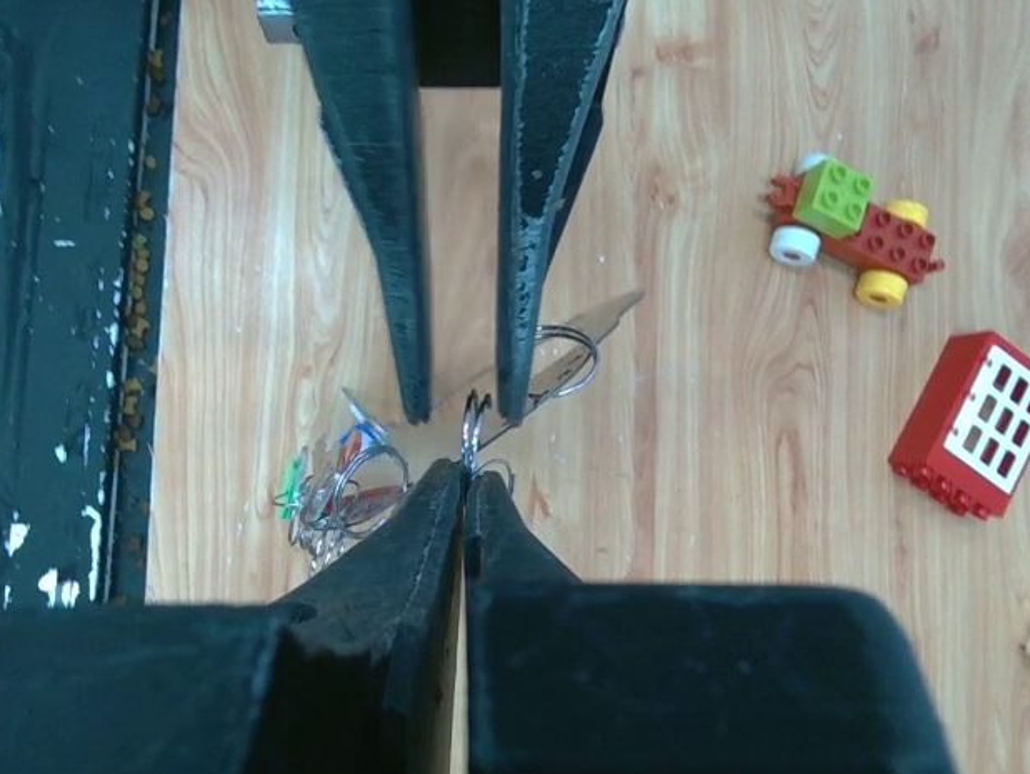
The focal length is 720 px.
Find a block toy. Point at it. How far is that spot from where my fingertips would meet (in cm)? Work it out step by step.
Where the fingertips would meet: at (465, 481), depth ≈ 14.9 cm
Block toy: at (975, 424), depth ≈ 42.4 cm
Forward = object depth - fingertip depth = 42.4 - 14.9 = 27.5 cm
Right of the fingertips ≈ 29.4 cm
Down from the fingertips ≈ 0.0 cm
Distance = sqrt(forward^2 + right^2 + down^2) = sqrt(27.5^2 + 29.4^2 + 0.0^2) = 40.3 cm
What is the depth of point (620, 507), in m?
0.41
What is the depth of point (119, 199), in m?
0.36
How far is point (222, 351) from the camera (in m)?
0.37
